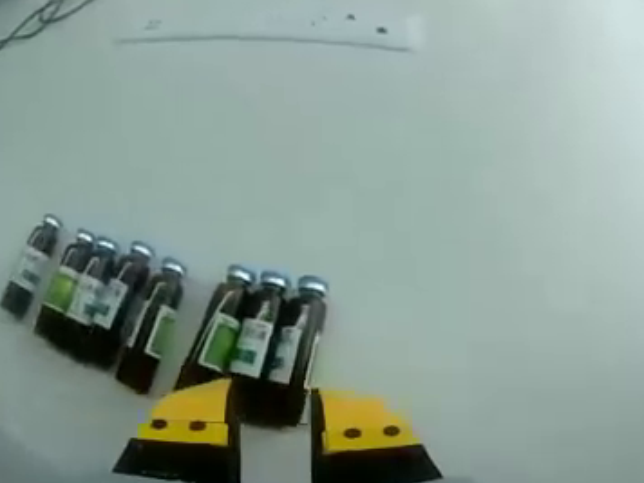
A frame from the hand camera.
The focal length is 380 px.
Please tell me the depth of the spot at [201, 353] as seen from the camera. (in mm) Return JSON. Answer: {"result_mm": 158}
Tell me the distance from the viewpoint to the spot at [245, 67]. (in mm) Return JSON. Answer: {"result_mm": 269}
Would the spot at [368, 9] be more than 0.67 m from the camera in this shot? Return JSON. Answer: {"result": false}
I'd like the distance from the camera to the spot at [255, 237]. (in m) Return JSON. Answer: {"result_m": 0.202}
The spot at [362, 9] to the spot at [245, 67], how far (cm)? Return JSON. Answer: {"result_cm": 12.9}
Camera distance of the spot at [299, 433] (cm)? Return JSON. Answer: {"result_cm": 15.6}
